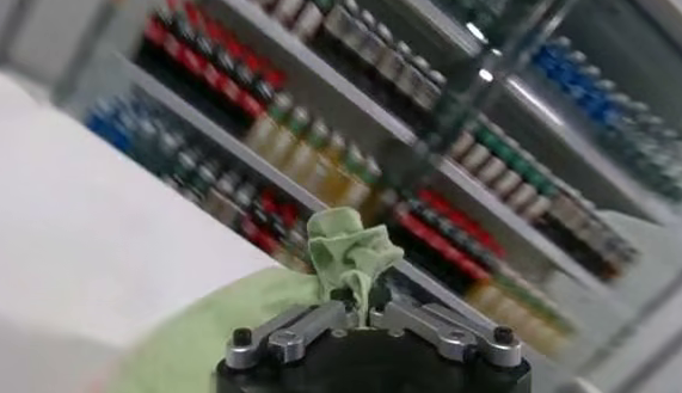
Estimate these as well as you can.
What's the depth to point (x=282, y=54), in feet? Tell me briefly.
4.8 ft, roughly.
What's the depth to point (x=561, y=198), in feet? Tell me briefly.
4.5 ft, roughly.
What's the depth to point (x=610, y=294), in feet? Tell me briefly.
4.9 ft, roughly.
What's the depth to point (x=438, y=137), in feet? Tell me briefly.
3.8 ft, roughly.
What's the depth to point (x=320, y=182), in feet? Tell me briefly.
4.2 ft, roughly.
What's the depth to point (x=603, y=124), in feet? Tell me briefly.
4.5 ft, roughly.
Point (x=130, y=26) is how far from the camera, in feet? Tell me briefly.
Estimated at 3.7 ft.
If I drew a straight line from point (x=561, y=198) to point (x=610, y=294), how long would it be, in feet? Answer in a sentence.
My estimate is 1.5 ft.
